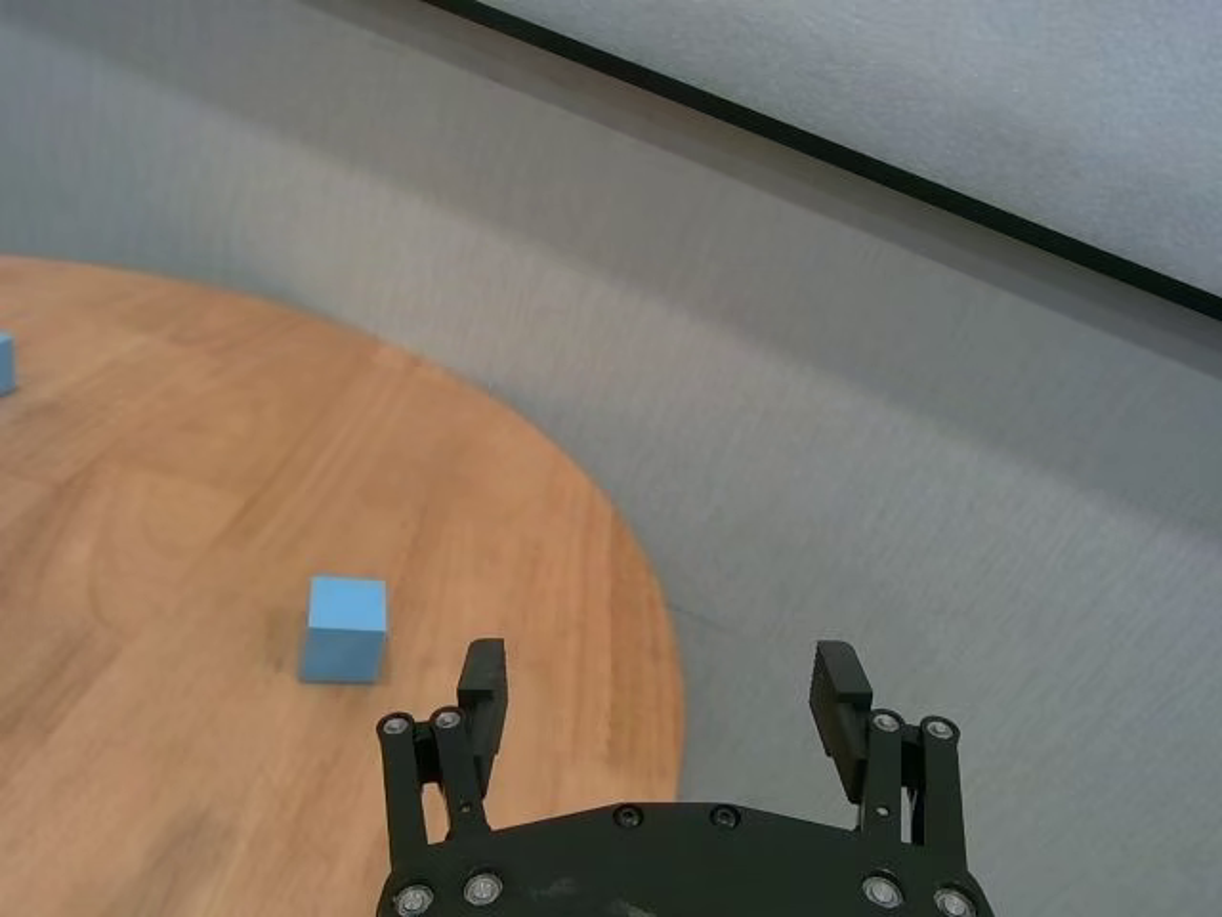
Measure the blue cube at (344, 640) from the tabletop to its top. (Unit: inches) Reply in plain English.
The blue cube at (344, 640) rises 1.2 inches from the tabletop.
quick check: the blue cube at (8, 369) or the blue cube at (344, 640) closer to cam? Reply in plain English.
Of the blue cube at (8, 369) and the blue cube at (344, 640), the one in front from the camera's view is the blue cube at (344, 640).
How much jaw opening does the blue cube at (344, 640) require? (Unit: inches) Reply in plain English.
The true width of the blue cube at (344, 640) is 1.1 inches.
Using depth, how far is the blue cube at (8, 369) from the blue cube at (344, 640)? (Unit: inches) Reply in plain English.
The 3D distance between the blue cube at (8, 369) and the blue cube at (344, 640) comes to 10.0 inches.
